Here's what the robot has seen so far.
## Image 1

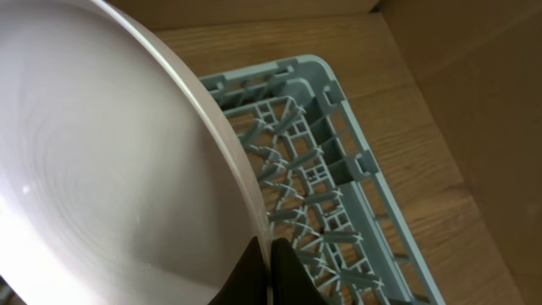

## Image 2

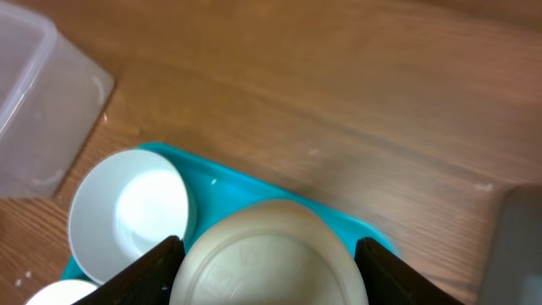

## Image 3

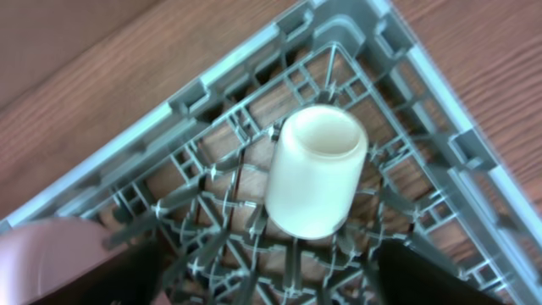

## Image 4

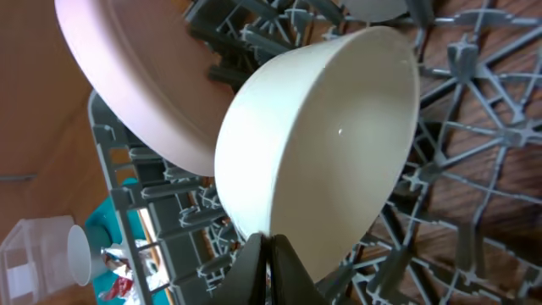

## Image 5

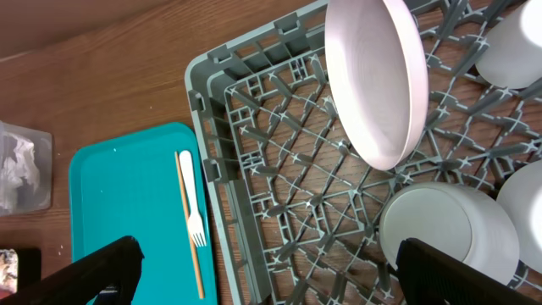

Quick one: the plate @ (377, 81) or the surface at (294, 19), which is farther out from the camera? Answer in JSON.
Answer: {"estimate": "surface at (294, 19)"}
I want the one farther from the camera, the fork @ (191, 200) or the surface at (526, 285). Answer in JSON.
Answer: {"estimate": "fork @ (191, 200)"}
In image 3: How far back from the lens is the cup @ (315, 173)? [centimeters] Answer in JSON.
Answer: {"estimate_cm": 17.4}
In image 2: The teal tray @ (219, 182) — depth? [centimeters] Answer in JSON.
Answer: {"estimate_cm": 28.6}
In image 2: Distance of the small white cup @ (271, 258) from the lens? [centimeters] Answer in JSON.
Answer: {"estimate_cm": 7.2}
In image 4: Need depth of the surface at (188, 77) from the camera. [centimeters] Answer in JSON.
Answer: {"estimate_cm": 20.8}
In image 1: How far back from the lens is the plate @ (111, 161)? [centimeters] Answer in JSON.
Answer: {"estimate_cm": 12.5}
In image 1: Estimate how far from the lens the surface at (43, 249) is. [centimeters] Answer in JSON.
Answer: {"estimate_cm": 14.1}
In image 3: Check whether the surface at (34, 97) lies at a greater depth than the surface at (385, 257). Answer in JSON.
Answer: {"estimate": true}
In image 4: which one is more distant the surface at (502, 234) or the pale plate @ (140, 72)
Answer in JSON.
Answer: {"estimate": "surface at (502, 234)"}
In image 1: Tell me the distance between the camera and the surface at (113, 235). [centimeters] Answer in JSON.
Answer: {"estimate_cm": 14.0}
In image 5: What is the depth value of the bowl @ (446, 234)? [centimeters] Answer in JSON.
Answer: {"estimate_cm": 24.2}
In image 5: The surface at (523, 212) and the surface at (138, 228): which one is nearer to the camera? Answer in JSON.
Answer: {"estimate": "surface at (523, 212)"}
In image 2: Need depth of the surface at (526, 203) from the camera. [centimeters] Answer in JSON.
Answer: {"estimate_cm": 23.6}
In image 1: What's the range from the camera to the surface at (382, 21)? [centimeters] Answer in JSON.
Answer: {"estimate_cm": 56.5}
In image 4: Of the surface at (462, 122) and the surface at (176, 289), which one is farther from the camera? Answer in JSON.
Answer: {"estimate": "surface at (176, 289)"}
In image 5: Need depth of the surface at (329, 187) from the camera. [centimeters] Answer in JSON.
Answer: {"estimate_cm": 38.0}
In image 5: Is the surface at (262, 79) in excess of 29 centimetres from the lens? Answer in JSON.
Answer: {"estimate": true}
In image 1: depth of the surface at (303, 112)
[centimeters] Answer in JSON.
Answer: {"estimate_cm": 40.3}
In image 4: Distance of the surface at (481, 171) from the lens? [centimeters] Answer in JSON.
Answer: {"estimate_cm": 19.8}
